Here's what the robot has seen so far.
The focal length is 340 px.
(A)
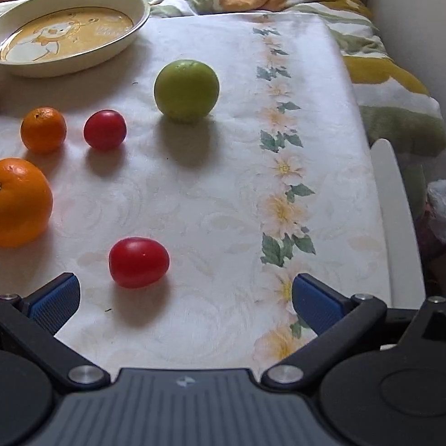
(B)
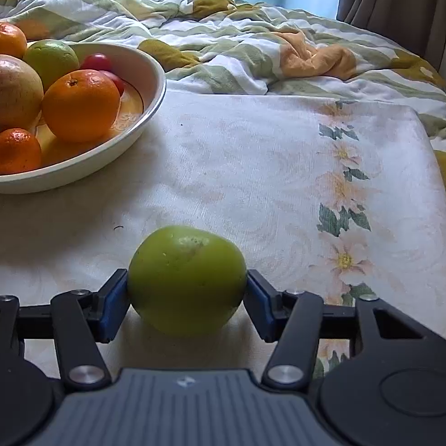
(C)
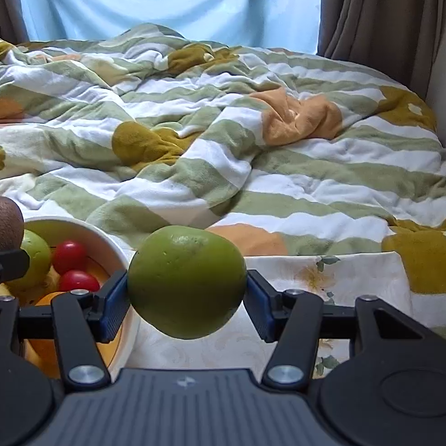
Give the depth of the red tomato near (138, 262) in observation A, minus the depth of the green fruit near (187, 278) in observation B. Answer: 6.9 centimeters
